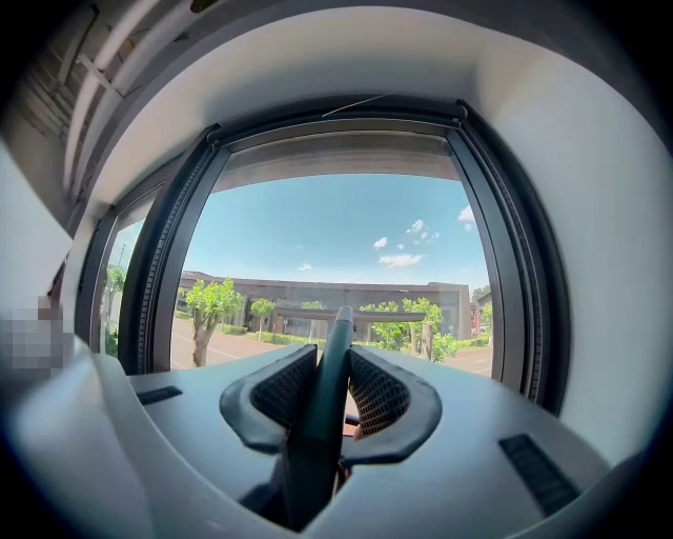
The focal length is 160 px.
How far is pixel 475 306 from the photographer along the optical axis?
11.15 inches

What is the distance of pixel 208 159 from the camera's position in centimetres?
39.8

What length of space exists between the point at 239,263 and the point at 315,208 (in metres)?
0.238

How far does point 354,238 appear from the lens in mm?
354

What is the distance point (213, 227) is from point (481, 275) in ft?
2.338

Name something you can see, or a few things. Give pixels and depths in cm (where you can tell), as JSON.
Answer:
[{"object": "blade", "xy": [352, 315]}, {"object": "handle", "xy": [327, 401], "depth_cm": 7.1}]

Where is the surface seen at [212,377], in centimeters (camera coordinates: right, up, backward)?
(-5.1, -4.7, -4.9)

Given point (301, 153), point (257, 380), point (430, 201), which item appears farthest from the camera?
point (301, 153)

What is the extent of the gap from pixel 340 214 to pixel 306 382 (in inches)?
13.74

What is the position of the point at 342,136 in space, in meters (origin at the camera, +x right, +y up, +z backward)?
(0.026, 0.410, -0.421)

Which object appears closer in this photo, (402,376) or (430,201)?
(402,376)

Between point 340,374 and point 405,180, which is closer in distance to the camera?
point 340,374

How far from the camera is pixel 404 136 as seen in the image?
39.7 centimetres

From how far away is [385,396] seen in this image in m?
0.063

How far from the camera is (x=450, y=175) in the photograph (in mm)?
356

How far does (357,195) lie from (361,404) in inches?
15.80

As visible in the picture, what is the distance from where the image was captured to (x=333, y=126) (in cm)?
37.7

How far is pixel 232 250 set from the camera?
38.0cm
